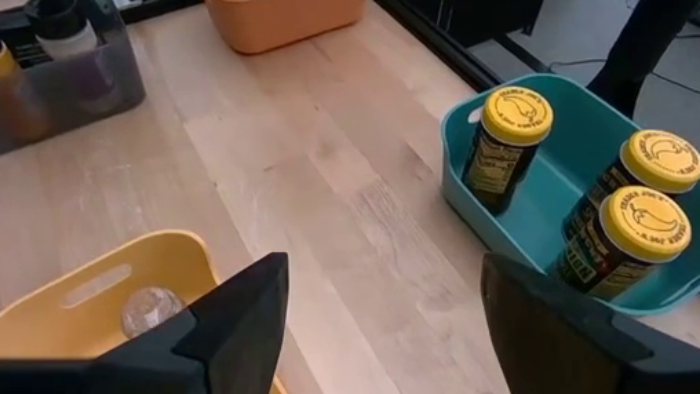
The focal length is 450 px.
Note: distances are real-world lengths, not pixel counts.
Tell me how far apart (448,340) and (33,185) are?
0.396m

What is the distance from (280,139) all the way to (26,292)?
0.825 feet

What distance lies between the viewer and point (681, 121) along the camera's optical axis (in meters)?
1.701

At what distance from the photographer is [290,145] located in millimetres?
448

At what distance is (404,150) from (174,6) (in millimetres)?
379

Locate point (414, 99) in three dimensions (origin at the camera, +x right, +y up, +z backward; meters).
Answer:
(0.070, 0.107, -0.491)

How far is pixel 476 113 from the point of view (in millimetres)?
387

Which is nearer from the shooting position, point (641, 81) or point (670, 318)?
point (670, 318)

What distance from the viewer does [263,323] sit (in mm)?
83

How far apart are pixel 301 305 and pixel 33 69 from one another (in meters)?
0.315

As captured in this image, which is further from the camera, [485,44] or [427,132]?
[485,44]

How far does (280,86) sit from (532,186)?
28.5cm

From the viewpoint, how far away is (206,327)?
0.221ft

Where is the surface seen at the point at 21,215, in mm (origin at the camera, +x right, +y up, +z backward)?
(-294, -17, -392)

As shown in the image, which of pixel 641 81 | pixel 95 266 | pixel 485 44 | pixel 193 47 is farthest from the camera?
pixel 485 44

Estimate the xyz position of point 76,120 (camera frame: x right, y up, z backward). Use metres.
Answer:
(-0.279, 0.078, -0.447)

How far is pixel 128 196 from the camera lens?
0.407 meters

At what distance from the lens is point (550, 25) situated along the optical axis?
211.3 centimetres

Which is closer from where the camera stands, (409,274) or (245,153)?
(409,274)

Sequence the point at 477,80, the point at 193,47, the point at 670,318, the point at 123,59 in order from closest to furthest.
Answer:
the point at 670,318 → the point at 123,59 → the point at 477,80 → the point at 193,47

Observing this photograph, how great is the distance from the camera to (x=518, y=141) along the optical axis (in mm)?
319

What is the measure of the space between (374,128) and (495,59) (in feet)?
5.454

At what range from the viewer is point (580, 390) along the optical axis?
6.9 cm
